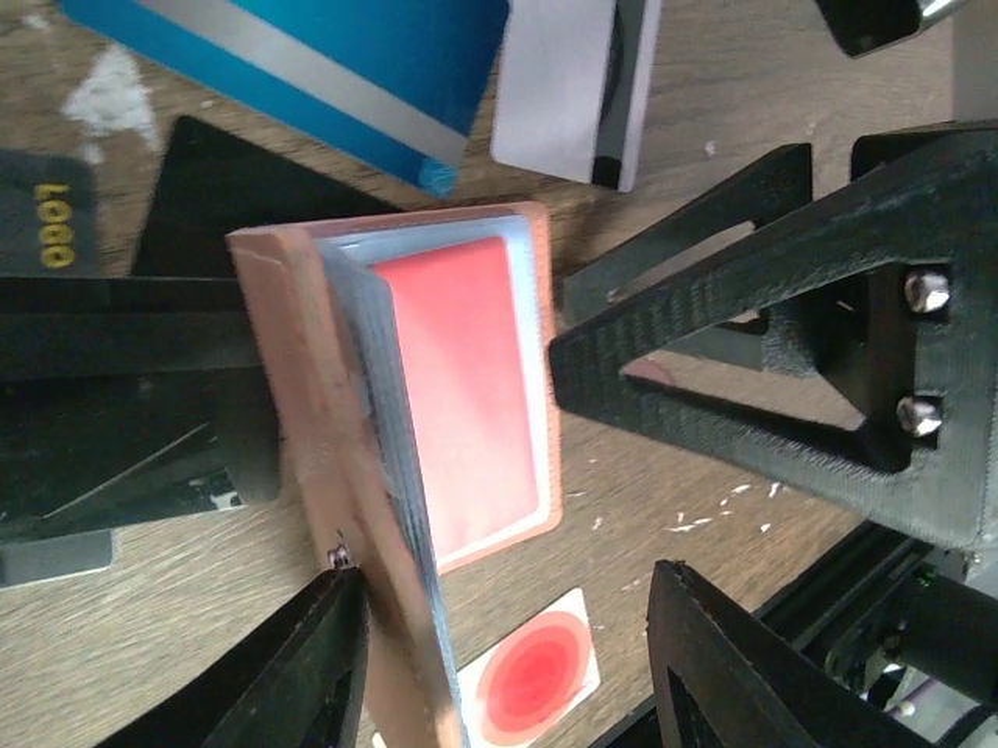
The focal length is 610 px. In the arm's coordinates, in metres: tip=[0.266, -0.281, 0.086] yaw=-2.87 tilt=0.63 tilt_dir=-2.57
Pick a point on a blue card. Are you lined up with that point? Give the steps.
Blue card: pixel (382, 78)
Where the gripper would land if lowered straight down: (334, 452)
Error right in the image ~ 0.018 m
Error up in the image ~ 0.090 m
Image right, in the arm's axes = (cos(yaw), sin(yaw)) = (cos(-2.87), sin(-2.87)) = (-0.963, -0.268)
Image up, in the arm's axes = (-sin(yaw), cos(yaw)) = (0.268, -0.963)
Move = error right * image right + error up * image up = 0.018 * (-0.963, -0.268) + 0.090 * (0.268, -0.963) = (0.007, -0.091) m
New position = tip + move = (0.266, -0.281) + (0.007, -0.091) = (0.273, -0.372) m
Distance to move = sqrt(0.007**2 + (-0.091)**2) = 0.091 m
Lined up (within 0.02 m)? 0.091 >= 0.02, so no
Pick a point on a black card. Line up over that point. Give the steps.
Black card: pixel (47, 190)
Where the gripper would land if lowered straight down: (334, 452)
Error right in the image ~ -0.050 m
Error up in the image ~ 0.064 m
Image right, in the arm's axes = (cos(yaw), sin(yaw)) = (cos(-2.87), sin(-2.87)) = (-0.963, -0.268)
Image up, in the arm's axes = (-sin(yaw), cos(yaw)) = (0.268, -0.963)
Move = error right * image right + error up * image up = -0.050 * (-0.963, -0.268) + 0.064 * (0.268, -0.963) = (0.065, -0.048) m
New position = tip + move = (0.266, -0.281) + (0.065, -0.048) = (0.331, -0.329) m
Distance to move = sqrt(0.065**2 + (-0.048)**2) = 0.081 m
Lined up already (within 0.02 m)? 0.081 >= 0.02, so no
